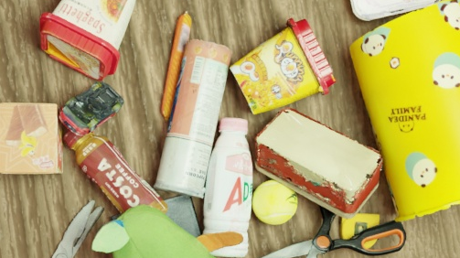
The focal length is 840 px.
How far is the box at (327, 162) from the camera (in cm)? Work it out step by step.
Edge pixels: (256, 134), (373, 192)
Physical span parallel to the image plane ≈ 18.1 cm
Span in pixels = sqrt((373 - 256)^2 + (192 - 134)^2) = 131 px
Depth = focal length * physical span / span in pixels = 840 * 18.1 / 131 = 116.1 cm
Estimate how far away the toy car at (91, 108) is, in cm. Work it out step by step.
Edge pixels: (65, 127), (115, 90)
Physical span parallel to the image plane ≈ 8.6 cm
Span in pixels = sqrt((115 - 65)^2 + (127 - 90)^2) = 62 px
Depth = focal length * physical span / span in pixels = 840 * 8.6 / 62 = 116.5 cm
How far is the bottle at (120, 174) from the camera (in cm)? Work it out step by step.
Edge pixels: (89, 132), (163, 210)
Physical span parallel to the image plane ≈ 15.0 cm
Span in pixels = sqrt((163 - 89)^2 + (210 - 132)^2) = 108 px
Depth = focal length * physical span / span in pixels = 840 * 15.0 / 108 = 116.7 cm
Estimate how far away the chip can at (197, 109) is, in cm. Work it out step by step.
Edge pixels: (210, 42), (178, 194)
Physical span parallel to the image plane ≈ 22.0 cm
Span in pixels = sqrt((210 - 178)^2 + (194 - 42)^2) = 155 px
Depth = focal length * physical span / span in pixels = 840 * 22.0 / 155 = 119.2 cm
